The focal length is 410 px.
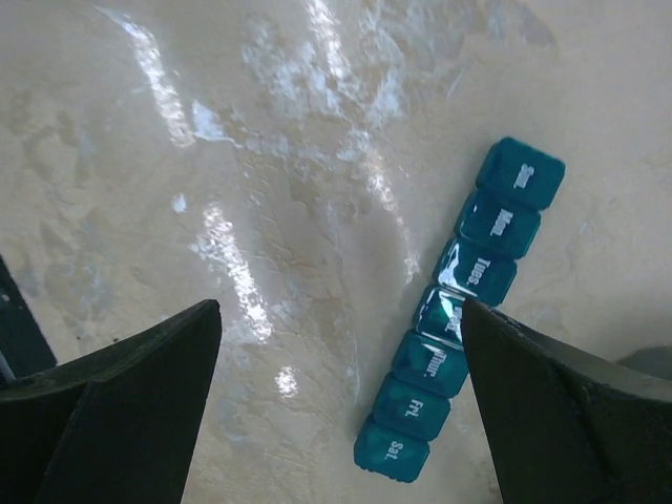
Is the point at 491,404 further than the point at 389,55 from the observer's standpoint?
No

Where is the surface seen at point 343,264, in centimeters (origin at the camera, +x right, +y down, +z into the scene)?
(0.0, 0.3, 24.3)

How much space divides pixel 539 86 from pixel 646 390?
0.692ft

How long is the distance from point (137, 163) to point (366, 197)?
0.429 feet

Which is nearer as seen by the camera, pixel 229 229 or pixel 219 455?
pixel 229 229

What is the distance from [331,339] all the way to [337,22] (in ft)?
0.59

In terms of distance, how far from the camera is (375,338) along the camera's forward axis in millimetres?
251

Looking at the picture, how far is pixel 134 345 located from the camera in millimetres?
97

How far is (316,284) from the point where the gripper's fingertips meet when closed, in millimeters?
96

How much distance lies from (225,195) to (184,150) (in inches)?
1.31

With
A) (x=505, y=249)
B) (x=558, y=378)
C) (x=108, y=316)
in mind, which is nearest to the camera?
(x=558, y=378)

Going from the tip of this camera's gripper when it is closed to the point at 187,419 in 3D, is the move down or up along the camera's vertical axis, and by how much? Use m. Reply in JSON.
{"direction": "down", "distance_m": 0.028}

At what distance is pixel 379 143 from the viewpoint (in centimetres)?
23.3

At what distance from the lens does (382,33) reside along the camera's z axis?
22.5 centimetres

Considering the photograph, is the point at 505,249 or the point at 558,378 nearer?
the point at 558,378

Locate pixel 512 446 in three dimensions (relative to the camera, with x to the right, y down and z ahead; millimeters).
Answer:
(43, 48, 103)

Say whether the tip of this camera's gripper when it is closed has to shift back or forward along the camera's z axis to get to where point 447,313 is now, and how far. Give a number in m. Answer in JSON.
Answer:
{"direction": "forward", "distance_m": 0.076}

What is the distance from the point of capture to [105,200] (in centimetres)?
23.3

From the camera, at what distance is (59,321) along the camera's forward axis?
24.2 cm

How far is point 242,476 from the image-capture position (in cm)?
26.1

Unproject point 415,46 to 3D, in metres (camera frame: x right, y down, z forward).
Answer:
(0.039, -0.117, 0.226)

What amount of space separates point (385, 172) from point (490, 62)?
3.32 inches

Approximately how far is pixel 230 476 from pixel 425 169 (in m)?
0.23

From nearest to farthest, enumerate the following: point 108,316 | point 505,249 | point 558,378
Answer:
point 558,378
point 505,249
point 108,316

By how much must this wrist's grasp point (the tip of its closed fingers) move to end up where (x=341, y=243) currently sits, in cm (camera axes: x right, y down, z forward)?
(0.0, -2.7, 9.2)

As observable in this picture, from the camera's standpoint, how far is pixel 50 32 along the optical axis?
0.716 ft

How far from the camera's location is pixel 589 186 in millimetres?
241
